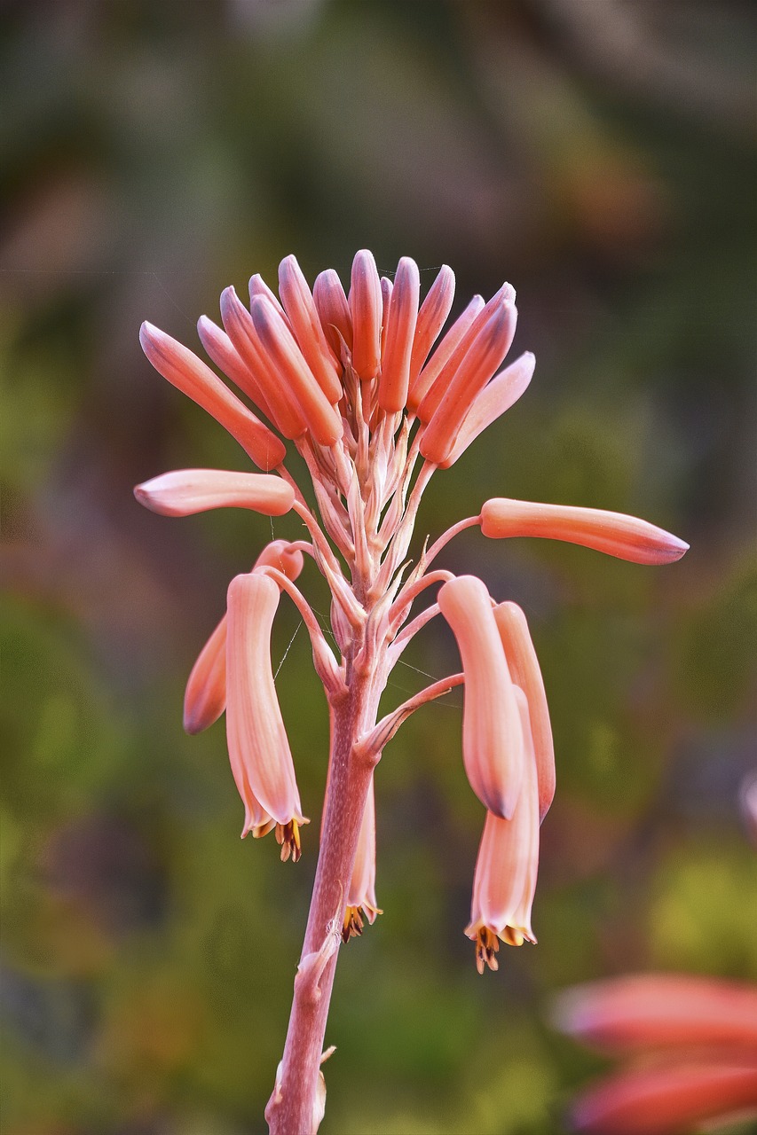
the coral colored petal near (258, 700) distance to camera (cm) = 21.1
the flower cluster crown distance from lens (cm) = 21.7
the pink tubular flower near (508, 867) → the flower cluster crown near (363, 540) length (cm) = 4.8
